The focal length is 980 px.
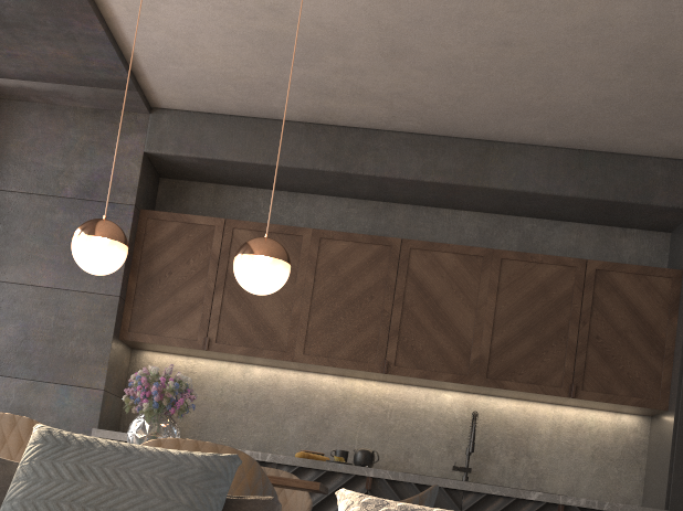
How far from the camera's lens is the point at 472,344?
6063 mm

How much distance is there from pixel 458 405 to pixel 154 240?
7.34ft

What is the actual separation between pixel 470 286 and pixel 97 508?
434 centimetres

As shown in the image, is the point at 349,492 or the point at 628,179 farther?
the point at 628,179

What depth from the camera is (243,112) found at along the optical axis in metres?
6.29

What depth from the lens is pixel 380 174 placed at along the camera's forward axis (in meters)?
6.22

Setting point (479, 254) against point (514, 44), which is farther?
point (479, 254)

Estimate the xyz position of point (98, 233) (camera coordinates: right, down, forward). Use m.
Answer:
(-1.00, -0.09, 4.02)

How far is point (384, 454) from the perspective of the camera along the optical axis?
6243 millimetres

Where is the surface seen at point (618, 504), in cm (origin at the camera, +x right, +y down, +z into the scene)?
(157, 142, 555)

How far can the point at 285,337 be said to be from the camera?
6114mm

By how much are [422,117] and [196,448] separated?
3444mm

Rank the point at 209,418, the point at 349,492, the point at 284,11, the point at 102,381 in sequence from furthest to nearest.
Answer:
the point at 209,418 > the point at 102,381 > the point at 284,11 > the point at 349,492

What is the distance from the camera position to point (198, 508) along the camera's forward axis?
211cm

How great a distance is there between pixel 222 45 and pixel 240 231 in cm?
129

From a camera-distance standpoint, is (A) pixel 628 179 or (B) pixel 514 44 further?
(A) pixel 628 179

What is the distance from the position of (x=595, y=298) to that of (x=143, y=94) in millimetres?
3046

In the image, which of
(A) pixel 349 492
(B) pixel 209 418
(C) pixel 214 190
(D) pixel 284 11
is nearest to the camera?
(A) pixel 349 492

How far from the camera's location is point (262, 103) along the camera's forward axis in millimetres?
6123

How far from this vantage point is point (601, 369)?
601 centimetres

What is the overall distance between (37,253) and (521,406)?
325 centimetres

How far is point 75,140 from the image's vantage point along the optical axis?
634 centimetres

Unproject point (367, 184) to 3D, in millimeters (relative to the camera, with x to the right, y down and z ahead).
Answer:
(160, -442, 6401)
